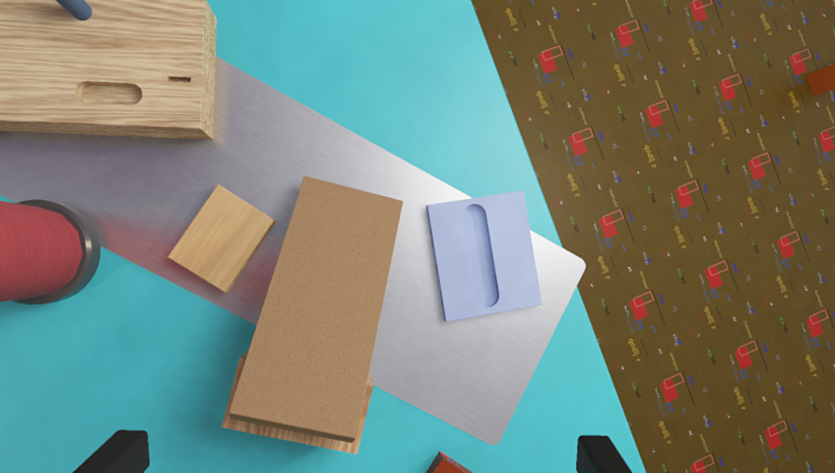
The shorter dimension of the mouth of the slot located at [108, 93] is 1.9 centimetres.
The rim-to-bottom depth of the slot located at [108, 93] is 1.2 centimetres.
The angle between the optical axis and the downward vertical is 8°.
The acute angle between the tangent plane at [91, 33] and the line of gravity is 90°.
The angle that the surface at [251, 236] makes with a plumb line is 90°.
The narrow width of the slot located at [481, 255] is 2.3 centimetres.
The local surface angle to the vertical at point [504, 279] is 90°.
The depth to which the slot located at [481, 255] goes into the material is 0.8 centimetres.
